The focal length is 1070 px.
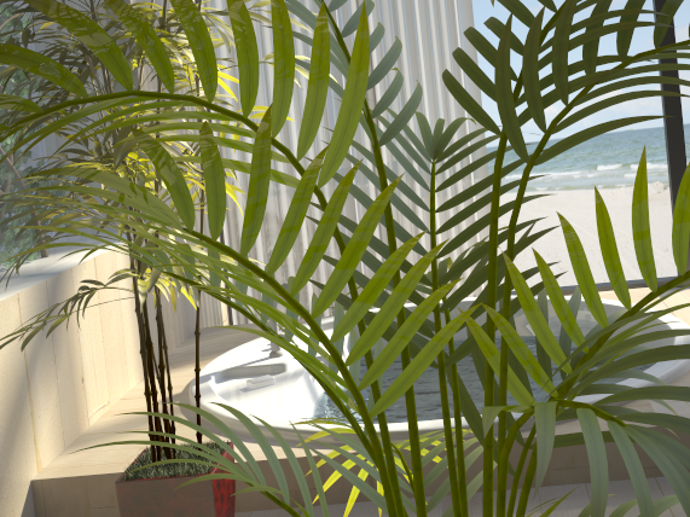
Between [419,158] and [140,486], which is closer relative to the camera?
[419,158]

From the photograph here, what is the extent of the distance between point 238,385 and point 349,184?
2.63 meters

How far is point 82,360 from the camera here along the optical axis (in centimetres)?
321

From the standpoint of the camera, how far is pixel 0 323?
2700 mm

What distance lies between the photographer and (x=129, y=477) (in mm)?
2303

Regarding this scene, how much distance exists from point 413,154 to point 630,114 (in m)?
13.8

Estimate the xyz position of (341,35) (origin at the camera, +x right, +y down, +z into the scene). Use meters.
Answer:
(0.00, -0.25, 1.18)

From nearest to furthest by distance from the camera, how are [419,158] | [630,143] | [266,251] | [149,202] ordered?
[149,202]
[419,158]
[266,251]
[630,143]

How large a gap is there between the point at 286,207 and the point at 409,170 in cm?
345

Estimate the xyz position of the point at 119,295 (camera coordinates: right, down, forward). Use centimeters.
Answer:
(-72, 11, 354)

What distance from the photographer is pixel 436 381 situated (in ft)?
12.0

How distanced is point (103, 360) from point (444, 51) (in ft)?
6.67

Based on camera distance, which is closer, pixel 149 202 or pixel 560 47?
pixel 149 202

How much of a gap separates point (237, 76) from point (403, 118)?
11.7 feet

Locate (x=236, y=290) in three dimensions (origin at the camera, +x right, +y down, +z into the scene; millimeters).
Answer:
(-111, 32, 1132)

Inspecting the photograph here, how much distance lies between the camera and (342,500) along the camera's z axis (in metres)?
2.75

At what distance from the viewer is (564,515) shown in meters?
2.50

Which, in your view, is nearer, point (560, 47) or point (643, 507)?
point (643, 507)

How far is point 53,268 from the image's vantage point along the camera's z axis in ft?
10.4

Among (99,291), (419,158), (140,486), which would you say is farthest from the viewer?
(99,291)

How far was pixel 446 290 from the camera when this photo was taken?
98cm

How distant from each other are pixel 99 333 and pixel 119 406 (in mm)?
236

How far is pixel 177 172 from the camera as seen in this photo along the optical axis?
841mm
